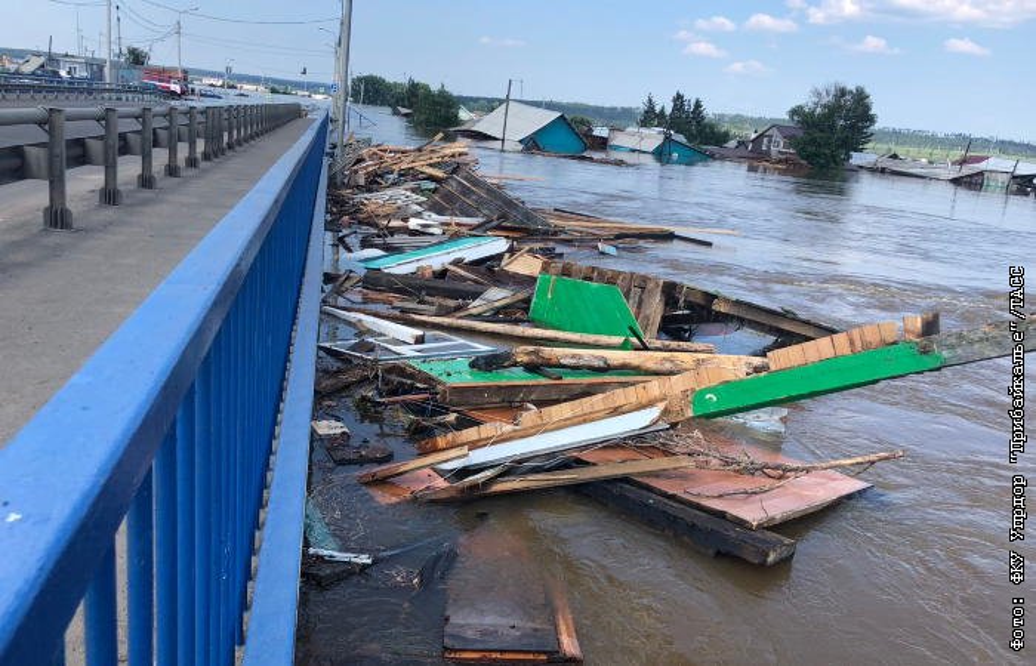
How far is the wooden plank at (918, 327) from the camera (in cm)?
609.0
